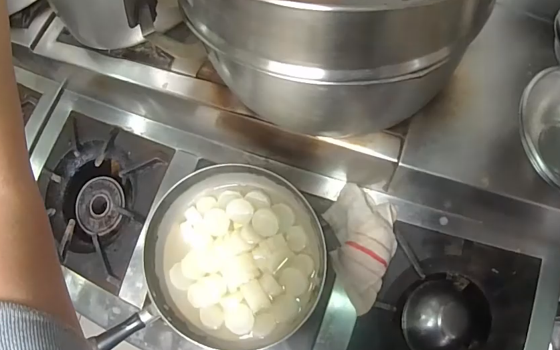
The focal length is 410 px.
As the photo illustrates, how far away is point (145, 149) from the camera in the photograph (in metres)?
0.797

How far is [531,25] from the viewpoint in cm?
62.4

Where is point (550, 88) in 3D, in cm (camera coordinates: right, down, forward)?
(37.8, -12.0, 48.2)

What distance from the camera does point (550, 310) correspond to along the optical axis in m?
0.585

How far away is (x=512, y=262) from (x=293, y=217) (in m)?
0.394

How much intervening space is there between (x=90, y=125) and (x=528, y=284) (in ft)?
3.030

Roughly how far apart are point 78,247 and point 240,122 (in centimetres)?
42.7

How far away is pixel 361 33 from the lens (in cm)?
43.2

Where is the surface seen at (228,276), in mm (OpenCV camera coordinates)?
(-87, 163, 649)

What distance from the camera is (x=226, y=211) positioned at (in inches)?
26.85

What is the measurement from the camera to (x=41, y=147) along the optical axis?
842 mm

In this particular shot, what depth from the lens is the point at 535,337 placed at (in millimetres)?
578

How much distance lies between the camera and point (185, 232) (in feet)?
2.221

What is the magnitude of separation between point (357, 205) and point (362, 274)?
0.389ft

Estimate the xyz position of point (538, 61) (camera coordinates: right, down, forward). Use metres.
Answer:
(0.454, -0.201, 0.609)

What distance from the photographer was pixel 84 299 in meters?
0.721
